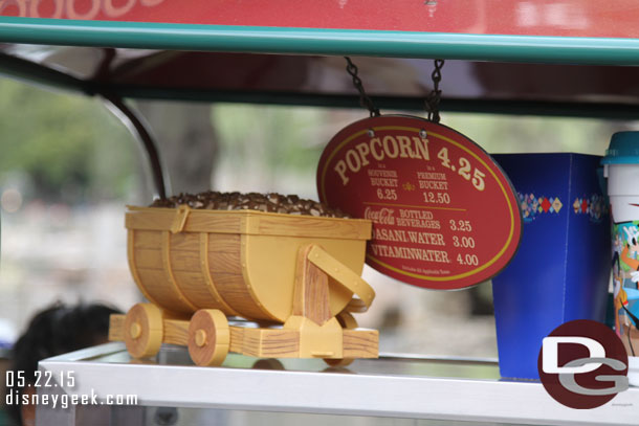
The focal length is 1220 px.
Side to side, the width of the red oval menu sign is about 0.2 metres.
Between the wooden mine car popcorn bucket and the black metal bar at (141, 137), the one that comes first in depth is the wooden mine car popcorn bucket.
